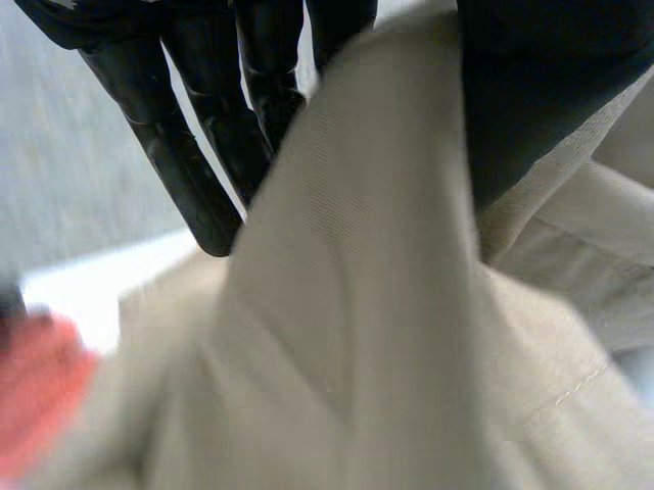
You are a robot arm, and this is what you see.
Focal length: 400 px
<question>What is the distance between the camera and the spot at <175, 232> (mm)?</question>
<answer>I'd say 638 mm.</answer>
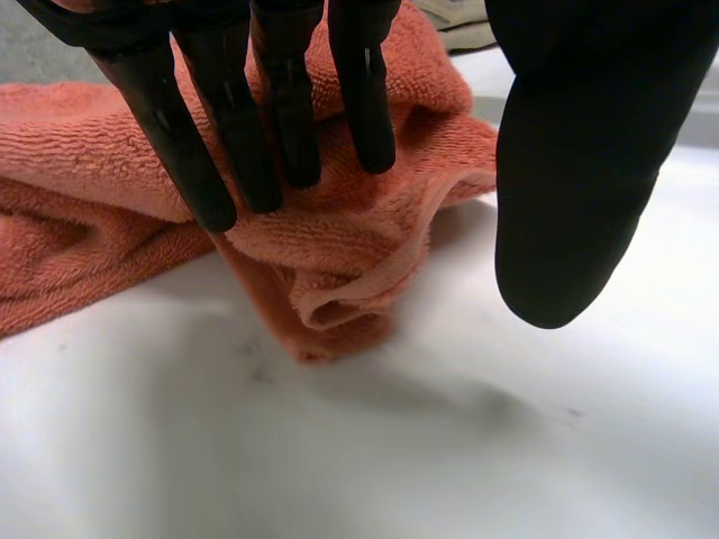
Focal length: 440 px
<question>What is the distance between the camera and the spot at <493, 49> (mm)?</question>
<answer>I'd say 574 mm.</answer>
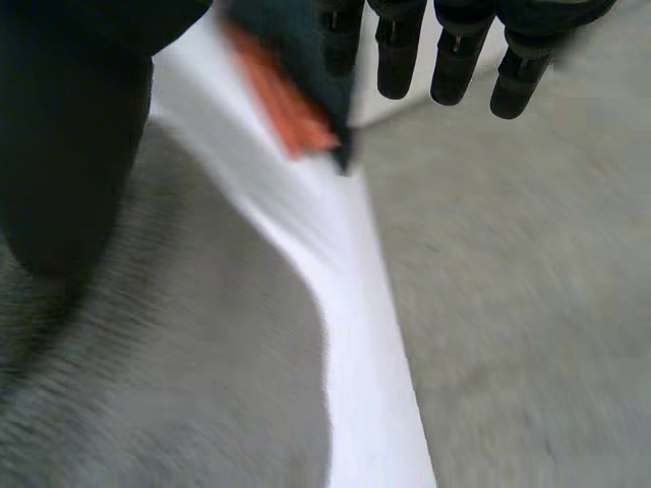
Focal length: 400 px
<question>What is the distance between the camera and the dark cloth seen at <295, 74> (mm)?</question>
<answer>I'd say 485 mm.</answer>
